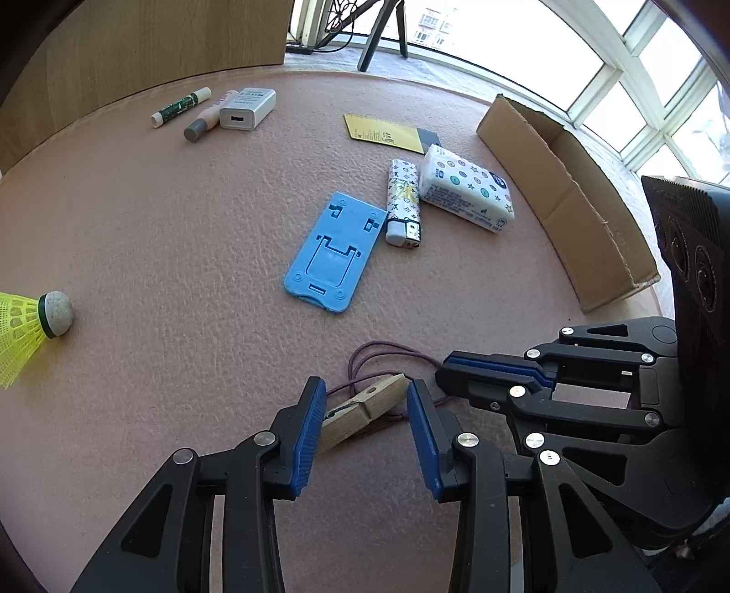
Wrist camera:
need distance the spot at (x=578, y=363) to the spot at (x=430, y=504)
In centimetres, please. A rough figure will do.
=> 10 centimetres
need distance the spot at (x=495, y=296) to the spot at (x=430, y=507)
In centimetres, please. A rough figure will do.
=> 14 centimetres
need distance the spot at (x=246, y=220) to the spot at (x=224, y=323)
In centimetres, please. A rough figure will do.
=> 7 centimetres
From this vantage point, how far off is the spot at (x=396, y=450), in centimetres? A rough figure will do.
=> 13 centimetres
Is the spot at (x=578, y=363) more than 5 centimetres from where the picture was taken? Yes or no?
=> yes
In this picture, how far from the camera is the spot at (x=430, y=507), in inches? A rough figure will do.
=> 5 inches
